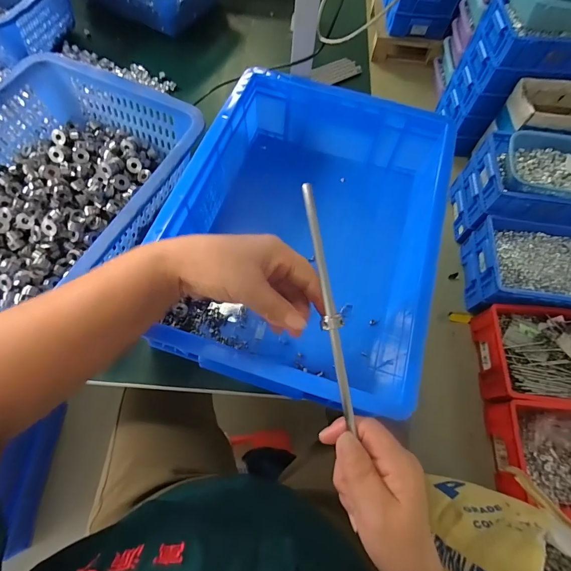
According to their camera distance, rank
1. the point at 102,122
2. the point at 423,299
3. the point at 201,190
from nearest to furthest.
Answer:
the point at 423,299
the point at 201,190
the point at 102,122

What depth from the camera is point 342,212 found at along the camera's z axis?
19.55 inches

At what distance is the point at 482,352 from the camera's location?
1.20m

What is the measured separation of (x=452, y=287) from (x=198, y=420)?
1181mm

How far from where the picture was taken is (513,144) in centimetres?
127.5

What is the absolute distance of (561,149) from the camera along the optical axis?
130.2 centimetres

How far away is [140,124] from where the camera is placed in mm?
484

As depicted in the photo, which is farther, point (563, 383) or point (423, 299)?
point (563, 383)

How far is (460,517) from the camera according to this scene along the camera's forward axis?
0.72 meters

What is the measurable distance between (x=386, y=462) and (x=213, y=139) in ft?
1.31

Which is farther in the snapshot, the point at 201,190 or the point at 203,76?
the point at 203,76

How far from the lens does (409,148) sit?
0.51 m

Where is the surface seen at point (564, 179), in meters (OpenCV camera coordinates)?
(1.031, -0.392, 1.237)

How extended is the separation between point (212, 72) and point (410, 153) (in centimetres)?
42.6

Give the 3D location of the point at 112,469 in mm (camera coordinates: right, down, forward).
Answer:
(-260, 276, 503)

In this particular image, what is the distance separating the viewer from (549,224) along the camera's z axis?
129.6 centimetres

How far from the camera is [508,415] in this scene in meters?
1.04

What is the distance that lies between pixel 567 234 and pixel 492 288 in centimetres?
45.6

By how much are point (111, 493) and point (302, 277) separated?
0.45m

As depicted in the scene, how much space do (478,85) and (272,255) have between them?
163.0cm

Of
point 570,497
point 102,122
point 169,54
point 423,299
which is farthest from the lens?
point 570,497

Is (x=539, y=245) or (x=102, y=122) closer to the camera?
(x=102, y=122)

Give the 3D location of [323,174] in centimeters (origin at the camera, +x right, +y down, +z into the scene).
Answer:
(6.1, -17.7, 53.5)
